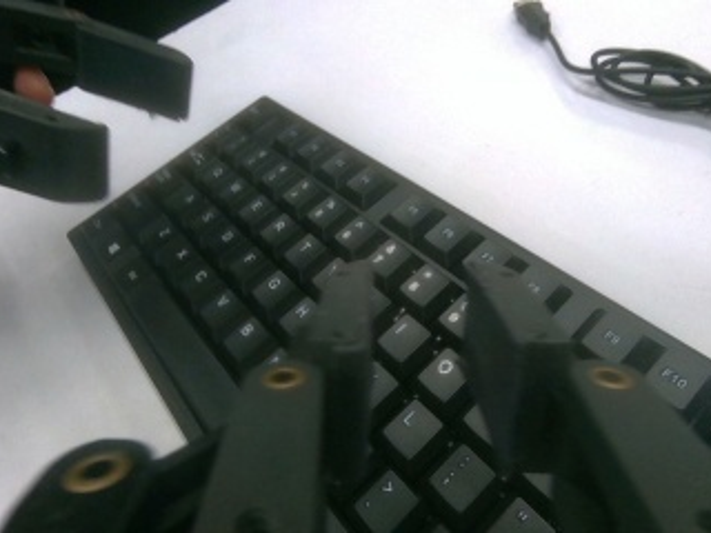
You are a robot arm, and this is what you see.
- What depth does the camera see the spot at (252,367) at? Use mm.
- 167 mm
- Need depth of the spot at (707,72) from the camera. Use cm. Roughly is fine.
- 21 cm
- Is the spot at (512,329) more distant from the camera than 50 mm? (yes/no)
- yes
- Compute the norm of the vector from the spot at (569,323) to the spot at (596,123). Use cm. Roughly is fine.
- 13 cm
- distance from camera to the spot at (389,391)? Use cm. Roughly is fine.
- 15 cm
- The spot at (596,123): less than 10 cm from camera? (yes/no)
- no
